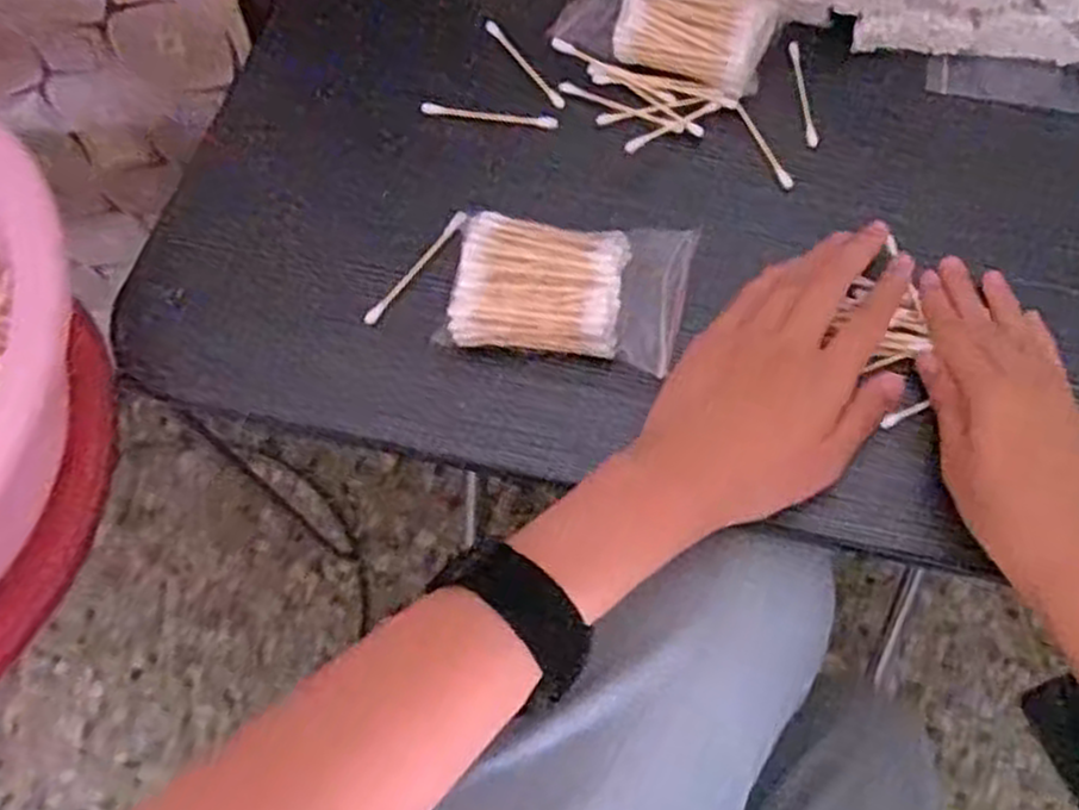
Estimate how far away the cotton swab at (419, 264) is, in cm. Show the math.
Edge pixels: (466, 212), (365, 325)
Actual size ≈ 7.2 cm
Size in pixels = √((466 - 365)² + (325 - 212)²) = 152 px
Focal length ≈ 940 px
Distance from the camera = focal length · actual size / size in pixels = 940 · 7.2 / 152 = 44.5 cm
